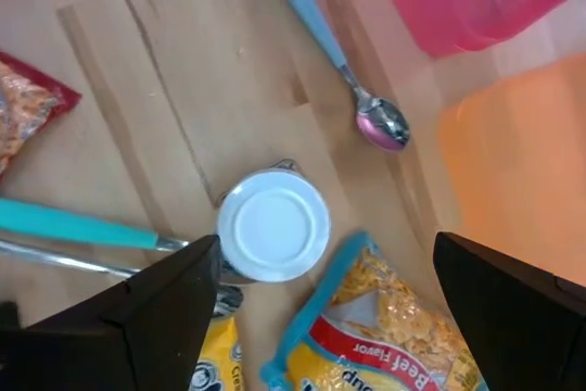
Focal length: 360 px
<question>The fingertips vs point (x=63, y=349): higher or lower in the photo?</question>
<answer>In the photo, the fingertips appear higher than point (x=63, y=349).</answer>
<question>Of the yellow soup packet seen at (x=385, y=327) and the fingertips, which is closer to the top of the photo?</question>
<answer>The fingertips are closer to the top edge than the yellow soup packet seen at (x=385, y=327).</answer>
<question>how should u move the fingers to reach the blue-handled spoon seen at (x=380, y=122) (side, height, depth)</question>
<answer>4.1 cm to the right, 1.8 cm up and 14.0 cm forward.</answer>
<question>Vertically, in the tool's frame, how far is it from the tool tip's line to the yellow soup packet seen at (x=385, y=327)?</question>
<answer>Move 10.0 cm down.</answer>
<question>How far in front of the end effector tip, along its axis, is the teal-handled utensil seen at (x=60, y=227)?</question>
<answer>10.7 cm ahead.</answer>
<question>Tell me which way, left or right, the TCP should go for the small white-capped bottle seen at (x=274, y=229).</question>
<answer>Left!</answer>
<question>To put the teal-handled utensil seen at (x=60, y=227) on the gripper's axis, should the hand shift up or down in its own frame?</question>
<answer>Go down.</answer>
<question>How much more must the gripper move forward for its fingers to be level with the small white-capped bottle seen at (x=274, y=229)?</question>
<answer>The small white-capped bottle seen at (x=274, y=229): 3.1 cm.</answer>
